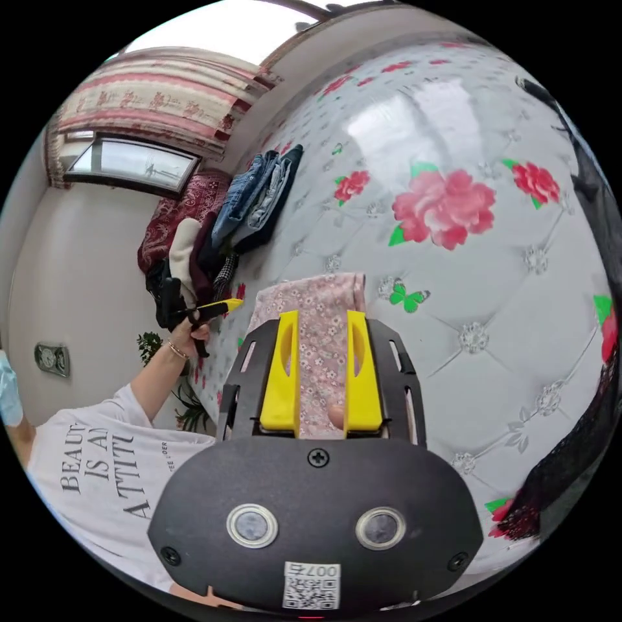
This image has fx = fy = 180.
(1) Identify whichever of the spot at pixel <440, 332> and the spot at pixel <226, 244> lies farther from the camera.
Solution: the spot at pixel <226, 244>
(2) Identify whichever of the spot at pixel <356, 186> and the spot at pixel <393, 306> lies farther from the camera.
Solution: the spot at pixel <356, 186>
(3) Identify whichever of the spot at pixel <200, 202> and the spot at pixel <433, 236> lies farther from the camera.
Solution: the spot at pixel <200, 202>
